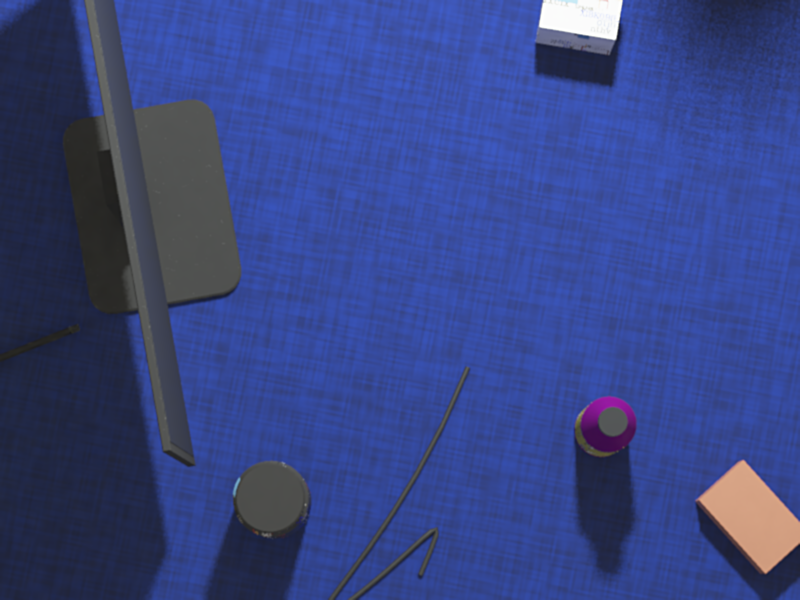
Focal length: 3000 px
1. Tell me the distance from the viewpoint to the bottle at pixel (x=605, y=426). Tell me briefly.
It's 3.12 m away.
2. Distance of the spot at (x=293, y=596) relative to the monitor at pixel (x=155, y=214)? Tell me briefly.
roughly 0.45 m
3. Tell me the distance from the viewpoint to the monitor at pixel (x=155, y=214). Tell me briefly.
Roughly 3.31 m.
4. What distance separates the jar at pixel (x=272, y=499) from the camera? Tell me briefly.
Looks like 3.14 m.
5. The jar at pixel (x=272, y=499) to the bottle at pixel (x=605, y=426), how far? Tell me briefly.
My estimate is 0.36 m.
